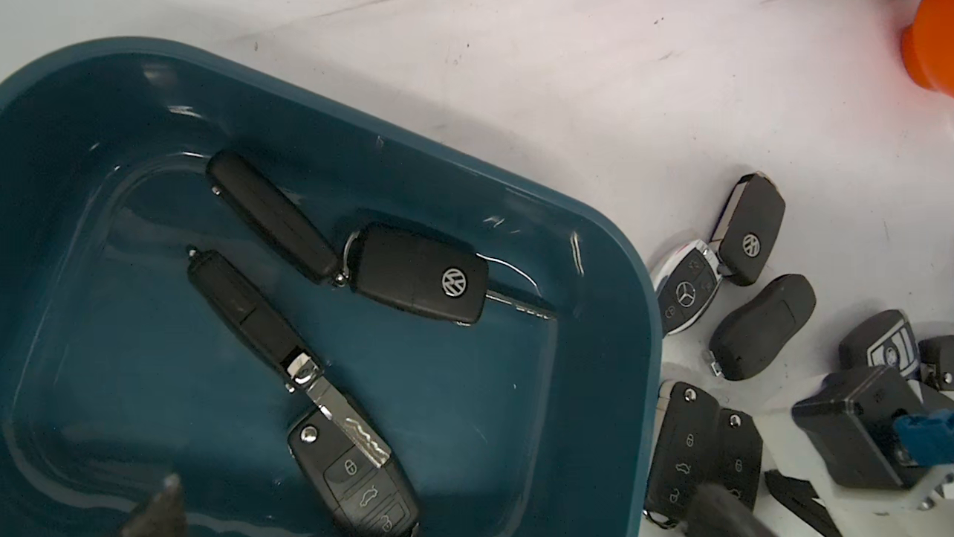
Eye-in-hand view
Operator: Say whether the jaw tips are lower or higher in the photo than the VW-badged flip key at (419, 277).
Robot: The jaw tips are lower in the photo.
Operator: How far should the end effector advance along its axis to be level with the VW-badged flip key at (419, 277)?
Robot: Around 12.4 cm to go.
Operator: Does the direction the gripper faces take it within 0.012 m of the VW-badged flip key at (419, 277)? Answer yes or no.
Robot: No
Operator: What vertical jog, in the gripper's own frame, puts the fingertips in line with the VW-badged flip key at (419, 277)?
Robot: Move the gripper 3.0 cm down.
